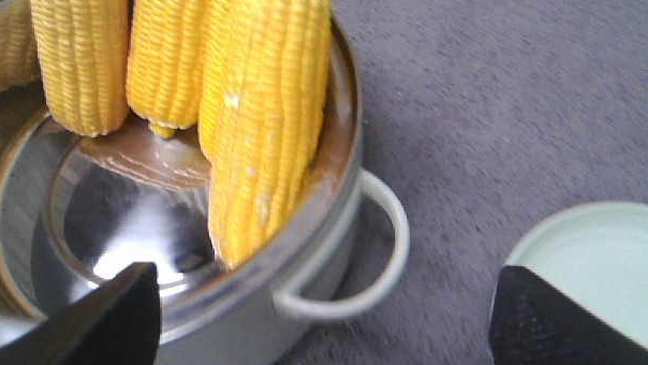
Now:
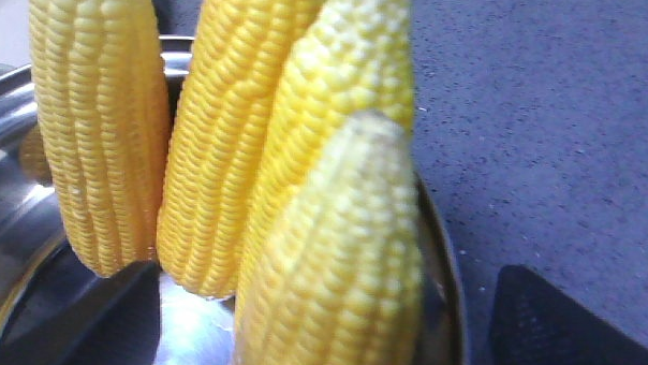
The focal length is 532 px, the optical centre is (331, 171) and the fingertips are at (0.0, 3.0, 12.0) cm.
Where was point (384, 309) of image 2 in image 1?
[313, 2]
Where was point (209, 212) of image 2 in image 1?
[174, 39]
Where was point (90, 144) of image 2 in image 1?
out of view
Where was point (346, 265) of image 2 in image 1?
out of view
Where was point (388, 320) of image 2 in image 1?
[315, 9]
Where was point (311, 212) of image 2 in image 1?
out of view
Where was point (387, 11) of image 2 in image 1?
out of view
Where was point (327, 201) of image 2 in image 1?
out of view
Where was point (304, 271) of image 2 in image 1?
out of view
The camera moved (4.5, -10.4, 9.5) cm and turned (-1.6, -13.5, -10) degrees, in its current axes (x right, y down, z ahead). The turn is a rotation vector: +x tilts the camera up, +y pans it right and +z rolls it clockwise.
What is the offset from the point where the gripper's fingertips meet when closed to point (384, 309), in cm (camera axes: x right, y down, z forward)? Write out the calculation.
Same point in image 1: (313, 2)
Lens distortion: small
Corrected for the turn = (313, 2) rotated by (1.6, 13.5, 10) degrees = (472, -9)
Shift in y = -9 - 309 = -318 px
Pixels from centre = -9 - 171 = -180 px
Depth = (focal length * move down - pixels from centre * move ahead) / shift = (532 * (-10.4) - (-180) * 9.5) / (-318) = (-5532.8 - (-1710)) / (-318) = -3822.8 / (-318) = 12.0 cm
Right of the camera = (x - centre x) * depth / focal length = (384 - 331) * 12.0 / 532 = 1.2 cm
Down from the camera = (y - centre y) * depth / focal length = (309 - 171) * 12.0 / 532 = 3.1 cm
From the fingertips = (right, down, depth) - fingertips = (1.2, 3.1, 12.0) - (0.0, 3.0, 12.0) = (1.2, 0.1, 0.0) cm
Would the fingertips close on that exact spot? yes
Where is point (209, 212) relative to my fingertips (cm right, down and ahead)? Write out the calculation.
Same point in image 1: (174, 39)
Lens distortion: small
Corrected for the turn = (174, 39) rotated by (1.6, 13.5, 10) degrees = (328, 14)
Shift in y = 14 - 212 = -198 px
Pixels from centre = 14 - 171 = -157 px
Depth = (focal length * move down - pixels from centre * move ahead) / shift = (532 * (-10.4) - (-157) * 9.5) / (-198) = (-5532.8 - (-1491.5)) / (-198) = -4041.3 / (-198) = 20.4 cm
Right of the camera = (x - centre x) * depth / focal length = (209 - 331) * 20.4 / 532 = -4.7 cm
Down from the camera = (y - centre y) * depth / focal length = (212 - 171) * 20.4 / 532 = 1.6 cm
From the fingertips = (right, down, depth) - fingertips = (-4.7, 1.6, 20.4) - (0.0, 3.0, 12.0) = (-4.7, -1.4, 8.4) cm
Would the fingertips close on that exact spot? no
